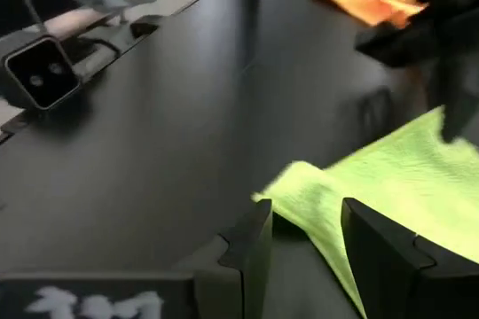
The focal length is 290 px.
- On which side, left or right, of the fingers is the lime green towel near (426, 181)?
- Right
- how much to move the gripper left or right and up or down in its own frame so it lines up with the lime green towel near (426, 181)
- Right 3.5 in; down 1.0 in
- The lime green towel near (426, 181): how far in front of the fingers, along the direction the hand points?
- Approx. 3.2 in
